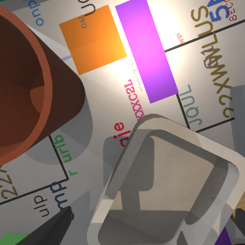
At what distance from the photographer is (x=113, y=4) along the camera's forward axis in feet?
0.489

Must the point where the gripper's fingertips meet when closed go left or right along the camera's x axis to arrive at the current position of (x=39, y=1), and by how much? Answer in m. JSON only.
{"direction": "left", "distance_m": 0.081}

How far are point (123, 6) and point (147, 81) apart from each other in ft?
0.198

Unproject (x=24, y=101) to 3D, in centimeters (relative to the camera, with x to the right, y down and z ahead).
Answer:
(-7.4, -1.6, 15.0)

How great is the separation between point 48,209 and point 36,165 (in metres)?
0.040

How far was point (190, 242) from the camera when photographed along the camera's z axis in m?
0.139

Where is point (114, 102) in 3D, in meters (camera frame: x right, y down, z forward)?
(-0.006, -0.017, 0.157)

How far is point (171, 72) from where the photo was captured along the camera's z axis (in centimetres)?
15.2

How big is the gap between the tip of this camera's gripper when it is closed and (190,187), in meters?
0.063

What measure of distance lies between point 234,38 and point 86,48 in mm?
116

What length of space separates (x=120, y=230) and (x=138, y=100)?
10.5 centimetres

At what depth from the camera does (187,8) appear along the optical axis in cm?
14.5

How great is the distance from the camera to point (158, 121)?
0.389 feet

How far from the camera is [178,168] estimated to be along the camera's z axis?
15.7 cm

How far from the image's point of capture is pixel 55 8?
15.3 cm

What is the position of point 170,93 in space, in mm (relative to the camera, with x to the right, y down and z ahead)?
(39, -23, 153)

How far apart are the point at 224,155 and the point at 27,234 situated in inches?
6.94

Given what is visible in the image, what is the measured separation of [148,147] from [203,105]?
0.186 feet

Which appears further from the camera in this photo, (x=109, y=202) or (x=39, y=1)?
(x=39, y=1)

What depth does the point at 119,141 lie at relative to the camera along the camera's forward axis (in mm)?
161

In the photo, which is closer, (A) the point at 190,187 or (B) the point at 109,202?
(B) the point at 109,202

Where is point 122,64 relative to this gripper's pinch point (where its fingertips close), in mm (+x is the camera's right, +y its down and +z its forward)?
(-17, -99, 46)

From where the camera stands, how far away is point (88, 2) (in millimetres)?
150
